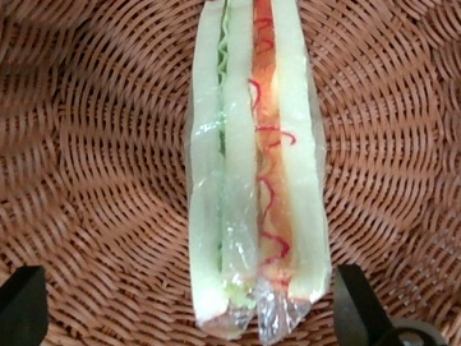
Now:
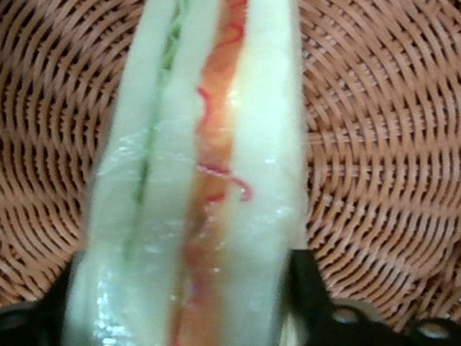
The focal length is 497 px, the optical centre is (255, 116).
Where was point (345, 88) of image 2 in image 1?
[336, 85]
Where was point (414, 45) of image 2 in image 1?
[384, 51]
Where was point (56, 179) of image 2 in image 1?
[126, 164]
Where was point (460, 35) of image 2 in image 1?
[418, 42]
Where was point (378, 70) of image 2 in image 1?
[359, 70]
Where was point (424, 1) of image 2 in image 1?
[390, 20]
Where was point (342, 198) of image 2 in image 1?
[340, 168]
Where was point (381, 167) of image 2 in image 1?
[366, 142]
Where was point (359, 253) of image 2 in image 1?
[355, 210]
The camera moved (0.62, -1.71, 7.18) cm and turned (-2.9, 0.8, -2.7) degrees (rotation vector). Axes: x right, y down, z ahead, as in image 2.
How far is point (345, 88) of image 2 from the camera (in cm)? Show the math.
Same point in image 1: (336, 85)
Lens distortion: small
Without the rotation = (336, 85) rotated by (2.9, -0.8, 2.7) degrees = (331, 63)
Disparity in y = 63 - 88 = -25 px
Pixels from centre = 63 - 116 = -53 px
Depth = (focal length × move down - pixels from centre × move ahead) / disparity = (497 × (-1.71) - (-53) × 7.18) / (-25) = (-849.87 - (-380.54)) / (-25) = -469.33 / (-25) = 18.8 cm
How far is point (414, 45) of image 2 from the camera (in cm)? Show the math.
Same point in image 1: (384, 51)
Lens distortion: small
Without the rotation = (384, 51) rotated by (2.9, -0.8, 2.7) degrees = (381, 32)
Disparity in x = 381 - 414 = -33 px
Pixels from centre = 381 - 255 = 126 px
Depth = (focal length × move right - pixels from centre × move ahead) / disparity = (497 × 0.62 - 126 × 7.18) / (-33) = (308.14 - 904.68) / (-33) = -596.54 / (-33) = 18.1 cm
